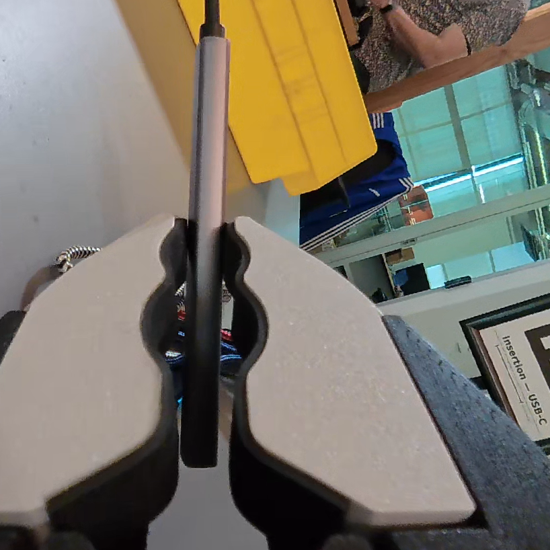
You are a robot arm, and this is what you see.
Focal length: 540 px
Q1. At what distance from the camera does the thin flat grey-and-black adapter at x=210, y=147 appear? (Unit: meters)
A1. 0.129 meters.

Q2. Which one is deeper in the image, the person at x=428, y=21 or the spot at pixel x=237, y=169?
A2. The person at x=428, y=21.

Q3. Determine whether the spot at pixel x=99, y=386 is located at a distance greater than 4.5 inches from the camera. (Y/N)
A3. N.

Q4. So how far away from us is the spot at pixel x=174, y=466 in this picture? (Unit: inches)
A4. 3.1 inches.

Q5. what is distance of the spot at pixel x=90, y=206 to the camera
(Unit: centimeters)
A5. 18.1 centimeters.

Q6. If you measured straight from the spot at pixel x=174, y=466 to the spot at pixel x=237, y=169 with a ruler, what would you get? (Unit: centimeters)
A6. 35.8 centimeters.

